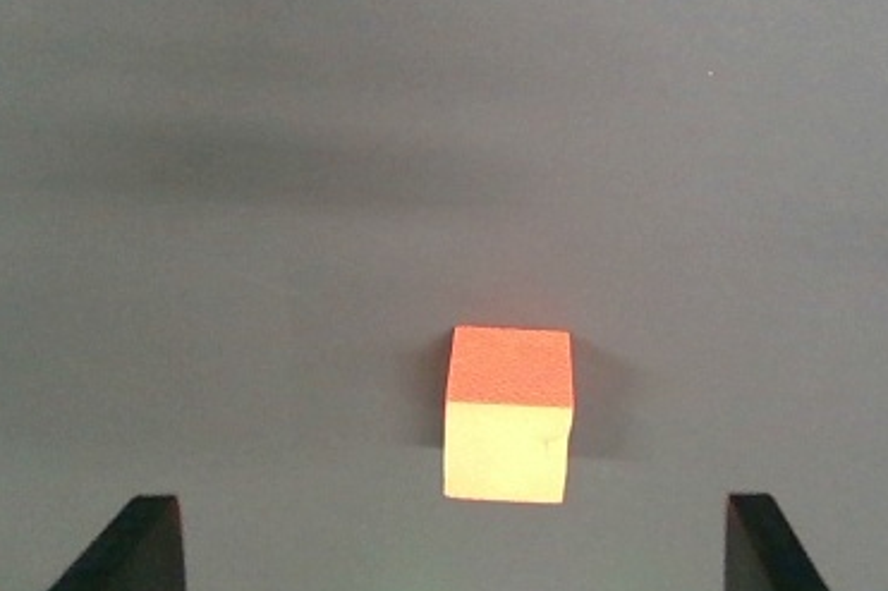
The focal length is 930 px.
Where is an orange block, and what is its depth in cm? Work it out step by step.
Pixel: (508, 405)
Opposite edges: (505, 501), (513, 329)
Apparent size = √((513 - 505)² + (501 - 329)²) = 172 px
Physical size ≈ 8.5 cm
Depth = focal length · physical size / apparent size = 930 · 8.5 / 172 = 46.0 cm
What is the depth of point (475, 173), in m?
0.44
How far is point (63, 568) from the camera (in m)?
0.58
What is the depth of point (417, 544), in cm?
56.1
